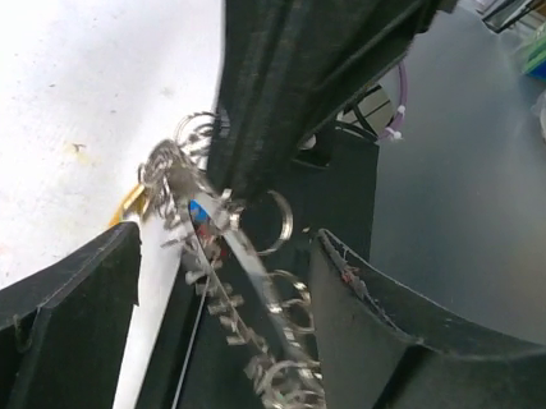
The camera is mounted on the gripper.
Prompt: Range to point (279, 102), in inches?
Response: roughly 5.1 inches

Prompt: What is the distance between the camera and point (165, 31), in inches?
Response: roughly 18.8 inches

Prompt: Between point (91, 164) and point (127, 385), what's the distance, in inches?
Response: roughly 6.6 inches

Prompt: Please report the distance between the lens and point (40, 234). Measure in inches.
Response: roughly 13.8 inches

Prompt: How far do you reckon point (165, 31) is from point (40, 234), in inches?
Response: roughly 9.3 inches

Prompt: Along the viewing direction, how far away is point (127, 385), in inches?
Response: roughly 13.2 inches

